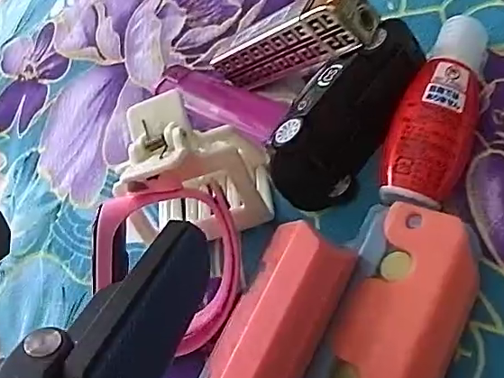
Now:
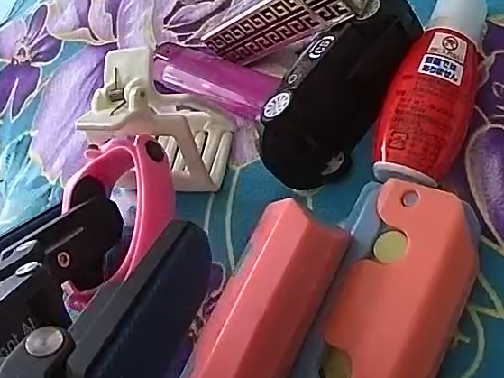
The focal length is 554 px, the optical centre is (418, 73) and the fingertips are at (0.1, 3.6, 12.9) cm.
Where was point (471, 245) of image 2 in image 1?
[473, 265]
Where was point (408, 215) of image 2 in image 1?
[413, 236]
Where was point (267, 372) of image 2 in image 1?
out of view
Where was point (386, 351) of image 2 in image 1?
[392, 364]
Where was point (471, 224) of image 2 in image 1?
[472, 245]
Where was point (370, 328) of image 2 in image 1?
[377, 343]
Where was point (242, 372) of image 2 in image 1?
out of view
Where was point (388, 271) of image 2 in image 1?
[394, 288]
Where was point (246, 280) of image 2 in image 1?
[260, 298]
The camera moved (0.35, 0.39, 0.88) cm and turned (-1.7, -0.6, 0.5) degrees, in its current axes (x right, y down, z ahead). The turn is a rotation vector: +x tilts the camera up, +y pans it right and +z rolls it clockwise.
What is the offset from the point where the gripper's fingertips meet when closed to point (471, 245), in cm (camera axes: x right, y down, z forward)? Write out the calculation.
In image 1: (473, 265)
Lens distortion: small
Corrected for the turn = (473, 265) rotated by (1.7, 0.6, -0.5) degrees = (480, 246)
Parallax in x = 480 - 471 = 9 px, too small to triangulate
Depth by eye ≈ 14.5 cm
Right of the camera ≈ 1.5 cm
Down from the camera ≈ 4.7 cm
From the fingertips = (right, down, depth) - fingertips = (1.5, 4.7, 14.5) - (0.1, 3.6, 12.9) = (1.4, 1.1, 1.6) cm
Between the fingers? maybe
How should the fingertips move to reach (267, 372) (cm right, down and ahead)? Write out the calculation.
In image 1: out of view, so can't triangulate
Depth by eye ≈ 12.0 cm
Right of the camera ≈ -3.8 cm
Down from the camera ≈ 7.4 cm
From the fingertips = (right, down, depth) - fingertips = (-3.8, 7.4, 12.0) - (0.1, 3.6, 12.9) = (-3.9, 3.8, -0.9) cm
Between the fingers? no
